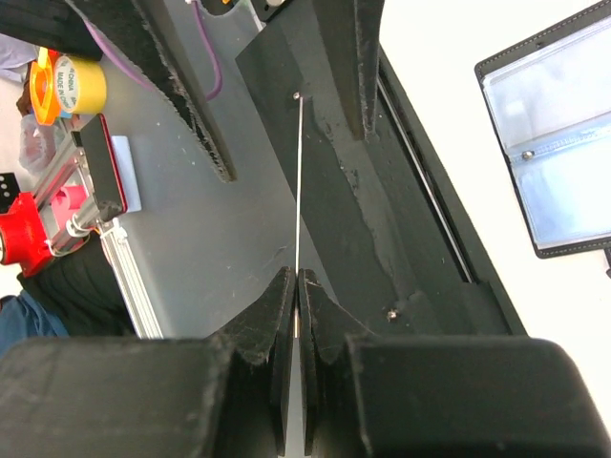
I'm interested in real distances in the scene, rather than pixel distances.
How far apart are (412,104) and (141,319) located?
57.8 cm

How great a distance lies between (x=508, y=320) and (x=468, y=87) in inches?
7.62

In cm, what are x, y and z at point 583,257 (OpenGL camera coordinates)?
(20.4, -2.1, -27.0)

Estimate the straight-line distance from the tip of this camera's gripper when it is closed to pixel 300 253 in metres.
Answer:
0.28

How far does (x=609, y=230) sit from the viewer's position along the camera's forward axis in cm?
25.3

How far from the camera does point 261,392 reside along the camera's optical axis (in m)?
0.05

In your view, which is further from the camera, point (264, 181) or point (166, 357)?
point (264, 181)

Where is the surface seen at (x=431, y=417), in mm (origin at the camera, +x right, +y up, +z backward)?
(10, -15, -29)

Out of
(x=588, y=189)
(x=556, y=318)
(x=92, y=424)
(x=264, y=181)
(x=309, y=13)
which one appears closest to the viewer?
(x=92, y=424)

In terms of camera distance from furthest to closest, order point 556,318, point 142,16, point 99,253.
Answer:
1. point 99,253
2. point 556,318
3. point 142,16

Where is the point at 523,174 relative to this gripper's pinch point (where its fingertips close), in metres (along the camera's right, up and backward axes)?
(0.168, 0.059, -0.131)

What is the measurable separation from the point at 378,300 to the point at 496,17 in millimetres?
259

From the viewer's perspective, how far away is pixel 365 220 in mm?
371

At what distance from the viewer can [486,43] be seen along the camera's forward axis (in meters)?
0.28

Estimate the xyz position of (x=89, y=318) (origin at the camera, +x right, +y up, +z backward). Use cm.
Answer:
(-50.9, -21.5, -88.5)

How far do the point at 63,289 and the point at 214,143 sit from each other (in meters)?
0.93

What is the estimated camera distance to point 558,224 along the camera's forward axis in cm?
27.0

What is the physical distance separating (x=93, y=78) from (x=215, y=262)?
365 mm

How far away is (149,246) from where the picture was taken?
0.61 m

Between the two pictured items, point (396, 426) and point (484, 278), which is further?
point (484, 278)

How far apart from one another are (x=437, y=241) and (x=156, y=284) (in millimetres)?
470

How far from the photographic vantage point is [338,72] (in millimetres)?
133

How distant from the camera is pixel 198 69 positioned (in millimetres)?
474

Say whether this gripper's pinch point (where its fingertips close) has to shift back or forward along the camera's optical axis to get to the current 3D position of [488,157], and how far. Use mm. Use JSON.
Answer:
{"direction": "forward", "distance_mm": 149}

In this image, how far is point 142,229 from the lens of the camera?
0.61 metres

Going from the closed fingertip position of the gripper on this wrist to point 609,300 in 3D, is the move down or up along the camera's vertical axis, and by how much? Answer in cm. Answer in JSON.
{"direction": "down", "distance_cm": 3.3}

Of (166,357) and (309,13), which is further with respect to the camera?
(309,13)
